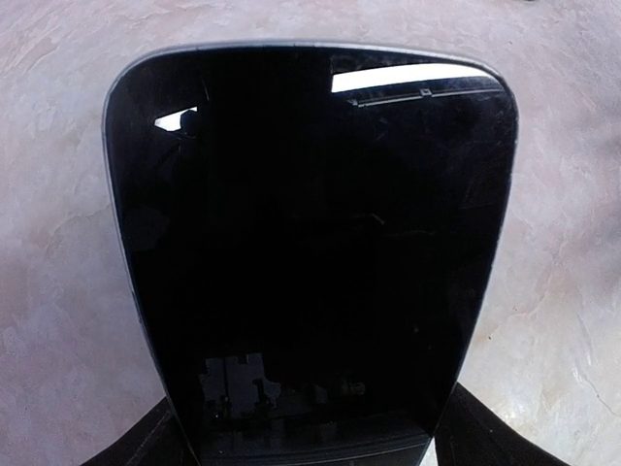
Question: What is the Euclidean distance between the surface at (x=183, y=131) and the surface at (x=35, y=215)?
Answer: About 161 mm

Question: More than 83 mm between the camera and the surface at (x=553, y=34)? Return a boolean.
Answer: True

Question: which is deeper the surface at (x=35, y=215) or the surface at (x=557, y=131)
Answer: The surface at (x=557, y=131)

